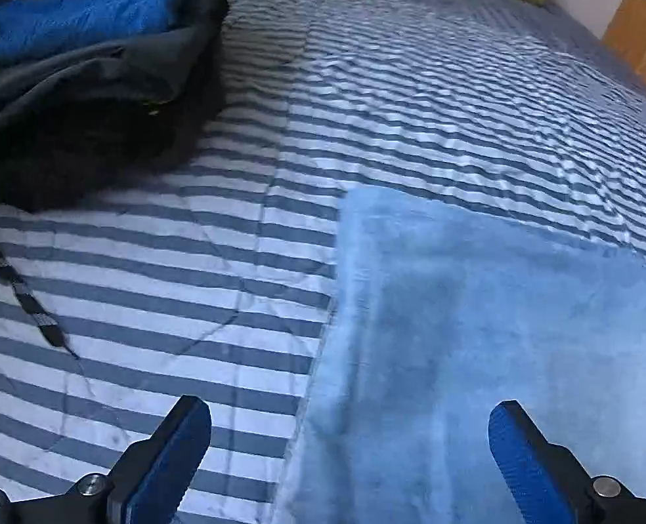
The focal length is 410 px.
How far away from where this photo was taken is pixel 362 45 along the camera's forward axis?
47.9 centimetres

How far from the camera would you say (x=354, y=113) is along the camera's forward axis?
374 millimetres

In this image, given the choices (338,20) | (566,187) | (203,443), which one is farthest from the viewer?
(338,20)

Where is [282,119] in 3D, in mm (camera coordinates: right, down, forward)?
(-37, -129, 353)

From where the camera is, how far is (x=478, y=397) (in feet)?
0.59

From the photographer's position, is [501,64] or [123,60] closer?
[123,60]

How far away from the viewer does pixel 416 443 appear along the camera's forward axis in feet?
0.55

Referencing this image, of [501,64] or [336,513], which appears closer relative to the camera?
[336,513]

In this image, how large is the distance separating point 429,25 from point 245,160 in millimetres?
482

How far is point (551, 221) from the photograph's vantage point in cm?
32.0

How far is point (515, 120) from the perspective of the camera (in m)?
0.42

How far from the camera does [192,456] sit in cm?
9.1

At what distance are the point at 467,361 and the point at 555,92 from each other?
0.53 metres

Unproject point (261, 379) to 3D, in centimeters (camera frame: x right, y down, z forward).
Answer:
(-3.3, 6.2, 21.0)

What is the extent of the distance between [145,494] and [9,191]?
0.29 m

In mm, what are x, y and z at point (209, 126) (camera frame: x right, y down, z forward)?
(-99, -119, 336)

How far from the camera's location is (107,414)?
183mm

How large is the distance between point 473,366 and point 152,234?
21.4 cm

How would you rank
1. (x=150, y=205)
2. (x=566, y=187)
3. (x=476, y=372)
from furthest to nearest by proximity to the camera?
(x=566, y=187), (x=150, y=205), (x=476, y=372)

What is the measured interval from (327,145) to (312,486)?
0.873 ft

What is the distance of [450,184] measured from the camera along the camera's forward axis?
1.083 ft

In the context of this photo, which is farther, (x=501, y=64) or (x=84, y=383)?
(x=501, y=64)

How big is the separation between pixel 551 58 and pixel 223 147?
0.67 m
